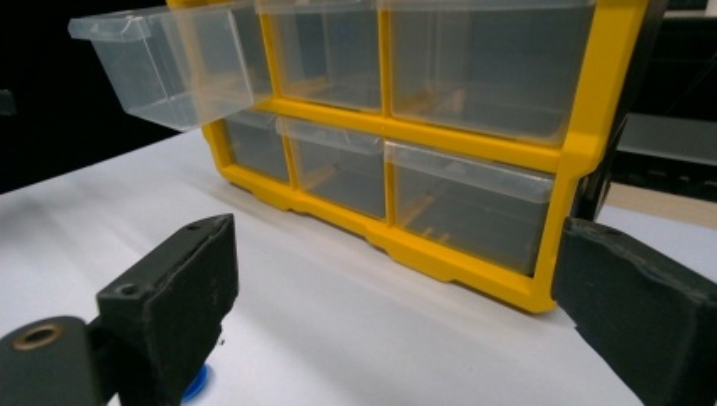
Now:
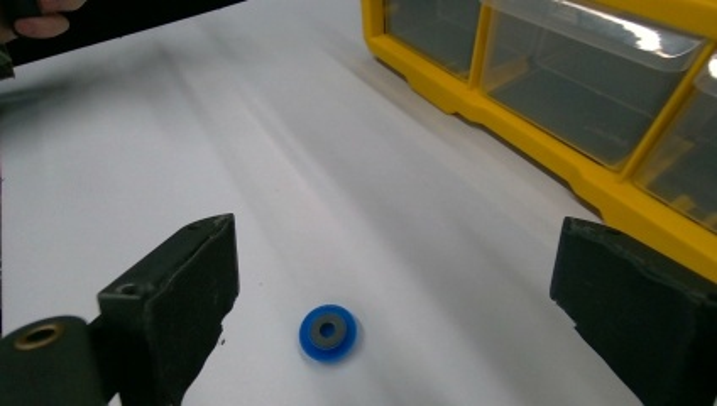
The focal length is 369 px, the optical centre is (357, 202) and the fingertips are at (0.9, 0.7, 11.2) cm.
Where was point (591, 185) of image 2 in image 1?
[374, 234]
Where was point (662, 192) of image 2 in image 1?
[415, 228]
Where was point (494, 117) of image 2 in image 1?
[312, 205]
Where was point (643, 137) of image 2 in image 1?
[385, 194]
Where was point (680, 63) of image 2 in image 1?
[377, 149]
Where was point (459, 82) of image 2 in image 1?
[285, 186]
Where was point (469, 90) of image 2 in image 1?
[293, 191]
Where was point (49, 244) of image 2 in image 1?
out of view
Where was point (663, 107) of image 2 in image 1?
[387, 175]
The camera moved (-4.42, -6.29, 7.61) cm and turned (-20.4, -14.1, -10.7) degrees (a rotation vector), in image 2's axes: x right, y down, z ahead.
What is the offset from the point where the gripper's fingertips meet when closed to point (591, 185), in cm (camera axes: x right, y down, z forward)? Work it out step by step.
Same point in image 1: (374, 234)
Lens distortion: small
With the camera's turn undone = (374, 234) rotated by (20.4, 14.1, 10.7) degrees = (477, 111)
Disparity in x = 477 - 591 = -114 px
Pixels from centre = 477 - 357 = 120 px
Depth = (focal length * move right - pixels from centre * move ahead) / disparity = (369 * (-4.42) - 120 * 7.61) / (-114) = (-1630.98 - 913.2) / (-114) = -2544.18 / (-114) = 22.3 cm
Right of the camera = (x - centre x) * depth / focal length = (591 - 357) * 22.3 / 369 = 14.1 cm
Down from the camera = (y - centre y) * depth / focal length = (185 - 202) * 22.3 / 369 = -1.0 cm
From the fingertips = (right, down, depth) - fingertips = (14.1, -1.0, 22.3) - (0.9, 0.7, 11.2) = (13.2, -1.7, 11.1) cm
If I closed now, would that point be between the fingertips? no
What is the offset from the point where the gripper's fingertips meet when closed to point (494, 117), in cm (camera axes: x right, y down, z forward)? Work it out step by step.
Same point in image 1: (312, 205)
Lens distortion: small
With the camera's turn undone = (312, 205) rotated by (20.4, 14.1, 10.7) degrees = (417, 68)
Disparity in x = 417 - 494 = -77 px
Pixels from centre = 417 - 357 = 60 px
Depth = (focal length * move right - pixels from centre * move ahead) / disparity = (369 * (-4.42) - 60 * 7.61) / (-77) = (-1630.98 - 456.6) / (-77) = -2087.58 / (-77) = 27.1 cm
Right of the camera = (x - centre x) * depth / focal length = (494 - 357) * 27.1 / 369 = 10.1 cm
Down from the camera = (y - centre y) * depth / focal length = (117 - 202) * 27.1 / 369 = -6.2 cm
From the fingertips = (right, down, depth) - fingertips = (10.1, -6.2, 27.1) - (0.9, 0.7, 11.2) = (9.2, -6.9, 15.9) cm
If I closed now, would that point be between the fingertips? no
